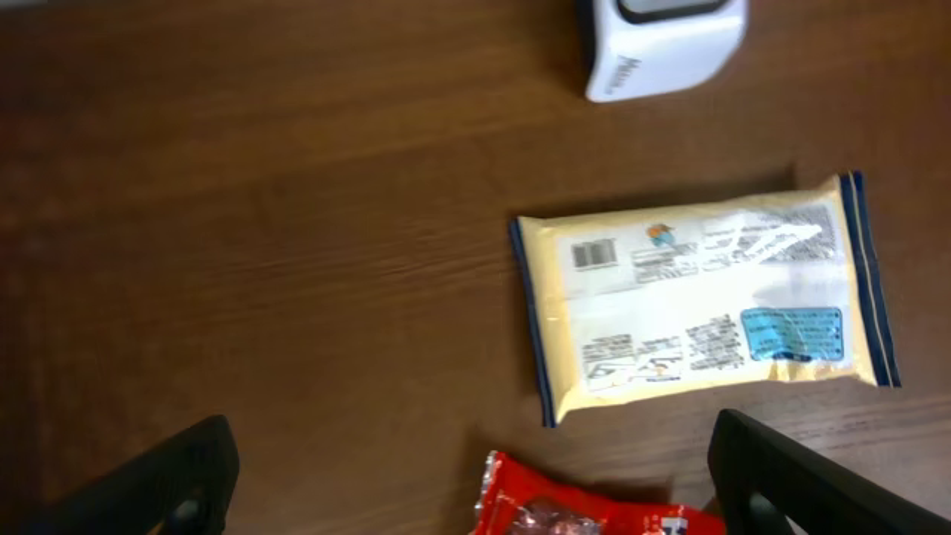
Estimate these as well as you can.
To line up with the red bag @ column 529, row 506, the gripper must shift right.
The axial distance from the jaws to the yellow packet is 7.7in.
In the gripper's frame, the red bag's up/down displacement from the approach line is 7.7in down.
